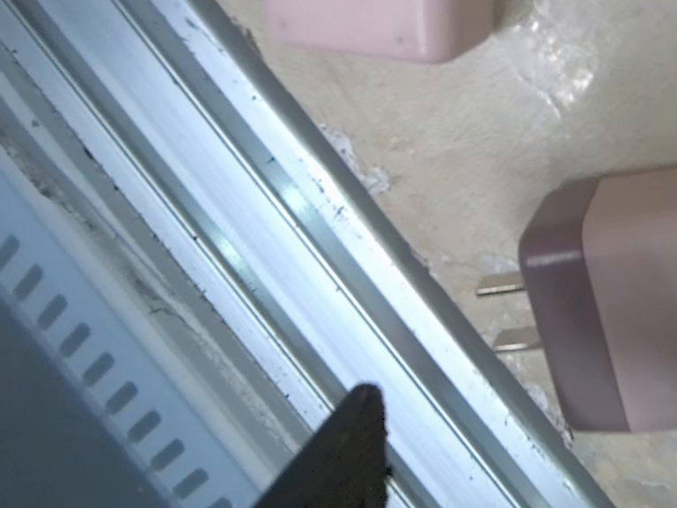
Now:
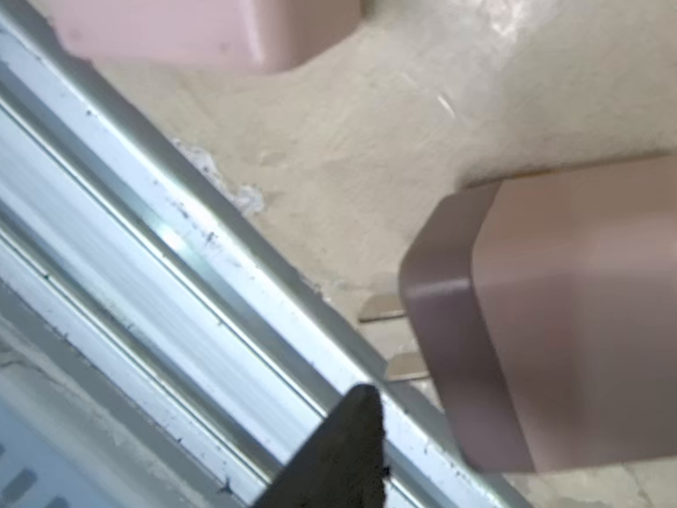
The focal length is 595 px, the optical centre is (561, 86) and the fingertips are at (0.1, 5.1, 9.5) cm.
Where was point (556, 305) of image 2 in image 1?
[654, 283]
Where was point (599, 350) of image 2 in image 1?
out of view
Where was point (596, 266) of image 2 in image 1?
out of view
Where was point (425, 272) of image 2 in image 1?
[541, 245]
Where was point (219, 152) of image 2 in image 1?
[356, 137]
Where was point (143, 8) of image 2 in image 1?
[341, 7]
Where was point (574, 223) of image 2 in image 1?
[669, 211]
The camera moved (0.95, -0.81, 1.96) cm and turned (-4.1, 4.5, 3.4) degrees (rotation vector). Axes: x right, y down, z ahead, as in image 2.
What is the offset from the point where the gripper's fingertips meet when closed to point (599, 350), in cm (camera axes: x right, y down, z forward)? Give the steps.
In image 1: out of view, so can't triangulate
Estimated depth ≈ 8.8 cm
Right of the camera ≈ 0.6 cm
Down from the camera ≈ 3.6 cm
Offset = (right, down, depth) − fingertips = (0.6, 3.6, 8.8) − (0.1, 5.1, 9.5) = (0.5, -1.5, -0.7) cm
If I closed now, would that point be between the fingertips? maybe
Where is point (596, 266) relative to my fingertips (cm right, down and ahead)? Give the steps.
In image 1: out of view, so can't triangulate
Estimated depth ≈ 8.4 cm
Right of the camera = (x − centre x) × depth / focal length = (596 − 561) × 8.4 / 595 = 0.5 cm
Down from the camera = (y − centre y) × depth / focal length = (266 − 86) × 8.4 / 595 = 2.5 cm
Offset = (right, down, depth) − fingertips = (0.5, 2.5, 8.4) − (0.1, 5.1, 9.5) = (0.4, -2.6, -1.1) cm
If I closed now, would that point be between the fingertips? no
